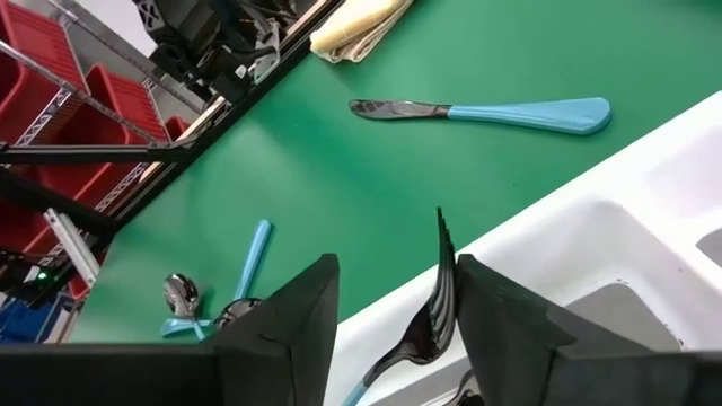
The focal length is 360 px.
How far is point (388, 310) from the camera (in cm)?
15.9
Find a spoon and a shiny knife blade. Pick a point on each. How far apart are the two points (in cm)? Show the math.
Spoon: pixel (182, 294), depth ≈ 33.3 cm
Shiny knife blade: pixel (369, 108), depth ≈ 30.5 cm
Gap in the image plane ≈ 23.7 cm
Depth gap = 33.3 - 30.5 = 2.8 cm
Straight-line distance = √(gap in the image plane² + depth gap²) = √(23.7² + 2.8²) = 23.9 cm
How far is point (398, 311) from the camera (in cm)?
15.8
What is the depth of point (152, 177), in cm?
57.8
